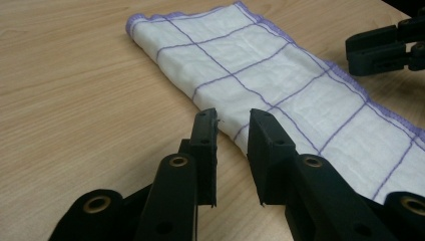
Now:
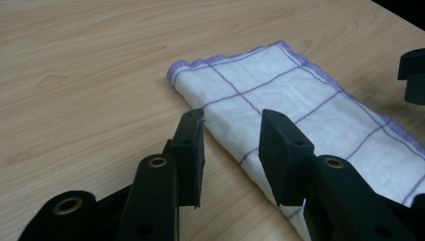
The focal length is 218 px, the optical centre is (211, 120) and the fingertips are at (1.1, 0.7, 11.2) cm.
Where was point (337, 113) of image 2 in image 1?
[287, 62]
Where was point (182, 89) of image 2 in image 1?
[140, 38]
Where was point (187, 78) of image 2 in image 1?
[144, 28]
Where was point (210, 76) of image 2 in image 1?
[167, 28]
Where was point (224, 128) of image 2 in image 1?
[175, 67]
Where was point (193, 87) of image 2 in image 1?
[148, 35]
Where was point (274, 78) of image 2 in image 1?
[230, 33]
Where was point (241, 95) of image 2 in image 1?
[195, 45]
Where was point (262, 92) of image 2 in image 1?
[216, 43]
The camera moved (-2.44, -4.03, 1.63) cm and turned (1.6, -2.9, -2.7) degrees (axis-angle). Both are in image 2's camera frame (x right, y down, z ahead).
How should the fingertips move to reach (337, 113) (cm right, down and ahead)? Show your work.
In image 1: (287, 62)
Lens distortion: small
Without the rotation = (287, 62) rotated by (-1.6, 2.9, 2.7) degrees = (302, 71)
Parallax in y = 71 - 113 = -42 px
Pixels from centre = 71 - 120 = -49 px
Depth = (focal length * move down - pixels from centre * move ahead) / parallax = (218 * (-4.03) - (-49) * 1.63) / (-42) = (-878.54 - (-79.87)) / (-42) = -798.67 / (-42) = 19.0 cm
Right of the camera: about 11.1 cm
Down from the camera: about -0.5 cm
From the fingertips = (right, down, depth) - fingertips = (11.1, -0.5, 19.0) - (1.1, 0.7, 11.2) = (10.0, -1.2, 7.8) cm
Between the fingers? no
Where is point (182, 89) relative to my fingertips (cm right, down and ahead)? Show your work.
In image 1: (140, 38)
Lens distortion: small
Without the rotation = (140, 38) rotated by (-1.6, 2.9, 2.7) degrees = (156, 43)
Parallax in y = 43 - 89 = -46 px
Pixels from centre = 43 - 120 = -77 px
Depth = (focal length * move down - pixels from centre * move ahead) / parallax = (218 * (-4.03) - (-77) * 1.63) / (-46) = (-878.54 - (-125.51)) / (-46) = -753.03 / (-46) = 16.4 cm
Right of the camera = (x - centre x) * depth / focal length = (182 - 211) * 16.4 / 218 = -2.2 cm
Down from the camera = (y - centre y) * depth / focal length = (89 - 120) * 16.4 / 218 = -2.3 cm
From the fingertips = (right, down, depth) - fingertips = (-2.2, -2.3, 16.4) - (1.1, 0.7, 11.2) = (-3.3, -3.0, 5.2) cm
Between the fingers? no
